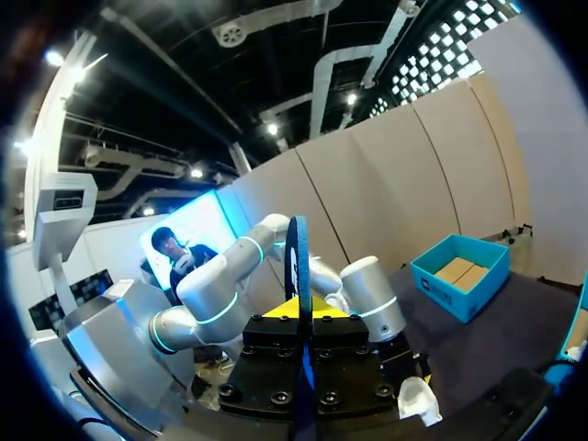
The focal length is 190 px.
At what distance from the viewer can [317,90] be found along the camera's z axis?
4.07m

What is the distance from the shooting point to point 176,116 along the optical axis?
2979 millimetres

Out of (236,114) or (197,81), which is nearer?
(197,81)

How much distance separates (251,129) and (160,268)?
14.781 ft

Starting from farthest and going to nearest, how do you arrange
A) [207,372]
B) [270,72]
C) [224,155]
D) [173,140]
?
[224,155]
[173,140]
[270,72]
[207,372]

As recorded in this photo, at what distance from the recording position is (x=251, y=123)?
180.14 inches

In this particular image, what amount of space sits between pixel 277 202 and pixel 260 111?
368.9cm

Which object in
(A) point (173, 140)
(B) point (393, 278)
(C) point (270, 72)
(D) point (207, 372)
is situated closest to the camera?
(B) point (393, 278)

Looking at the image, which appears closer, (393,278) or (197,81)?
(393,278)

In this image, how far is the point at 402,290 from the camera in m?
0.82

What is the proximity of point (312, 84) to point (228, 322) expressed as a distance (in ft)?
17.18

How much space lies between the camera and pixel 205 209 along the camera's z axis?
1649 millimetres

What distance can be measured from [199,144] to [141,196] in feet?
7.71

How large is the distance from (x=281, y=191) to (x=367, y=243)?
107.6 centimetres

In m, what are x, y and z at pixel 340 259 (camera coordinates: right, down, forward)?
(0.359, 0.363, 2.042)

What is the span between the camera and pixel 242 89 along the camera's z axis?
11.051 feet

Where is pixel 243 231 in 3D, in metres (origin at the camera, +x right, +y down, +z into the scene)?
(-0.713, 0.069, 2.105)

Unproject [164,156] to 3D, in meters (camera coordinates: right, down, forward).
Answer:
(-3.743, -1.823, 3.843)

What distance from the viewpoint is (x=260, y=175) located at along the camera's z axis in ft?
6.44

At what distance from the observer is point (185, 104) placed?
285.1 centimetres

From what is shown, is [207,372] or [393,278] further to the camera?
[207,372]

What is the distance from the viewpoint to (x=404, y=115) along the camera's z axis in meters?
1.67

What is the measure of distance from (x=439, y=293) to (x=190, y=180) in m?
6.00
